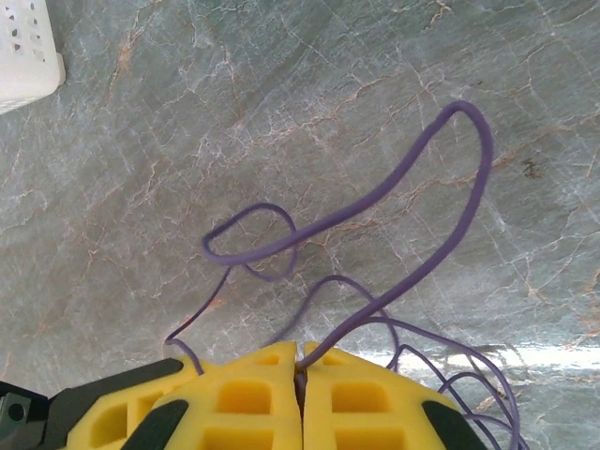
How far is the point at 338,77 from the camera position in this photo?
16.9 cm

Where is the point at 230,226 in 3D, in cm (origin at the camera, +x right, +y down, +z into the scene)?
(-4.3, 0.3, 21.5)

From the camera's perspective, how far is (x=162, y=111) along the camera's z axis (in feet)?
0.737

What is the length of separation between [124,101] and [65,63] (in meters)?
0.068

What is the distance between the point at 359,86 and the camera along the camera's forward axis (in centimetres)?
16.5

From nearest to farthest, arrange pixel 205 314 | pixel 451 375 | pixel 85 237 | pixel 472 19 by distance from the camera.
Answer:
pixel 472 19 → pixel 451 375 → pixel 205 314 → pixel 85 237

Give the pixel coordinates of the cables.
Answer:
[466,112]

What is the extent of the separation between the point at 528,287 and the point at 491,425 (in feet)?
0.219

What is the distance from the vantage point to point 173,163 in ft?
0.748

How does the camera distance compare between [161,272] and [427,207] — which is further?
[161,272]

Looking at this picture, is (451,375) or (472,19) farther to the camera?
(451,375)

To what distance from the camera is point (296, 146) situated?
0.185 m

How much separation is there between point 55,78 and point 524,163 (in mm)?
294

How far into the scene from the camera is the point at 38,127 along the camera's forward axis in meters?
0.292

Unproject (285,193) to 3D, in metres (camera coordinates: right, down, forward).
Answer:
(-0.010, -0.015, 0.193)

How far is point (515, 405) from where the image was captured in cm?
15.6

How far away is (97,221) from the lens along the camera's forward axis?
10.89 inches

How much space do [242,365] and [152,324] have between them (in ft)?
0.712
